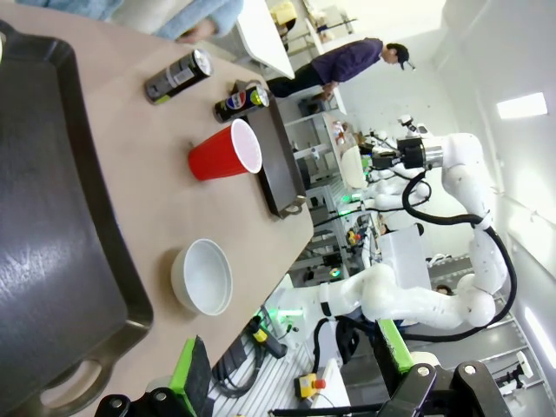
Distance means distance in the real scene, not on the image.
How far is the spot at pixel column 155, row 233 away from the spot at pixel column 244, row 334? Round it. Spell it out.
fifty-two centimetres
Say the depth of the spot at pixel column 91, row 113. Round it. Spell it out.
thirty-four centimetres
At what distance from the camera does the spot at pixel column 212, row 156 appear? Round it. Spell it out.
fifty-one centimetres
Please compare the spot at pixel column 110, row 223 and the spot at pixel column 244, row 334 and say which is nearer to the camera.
the spot at pixel column 110, row 223
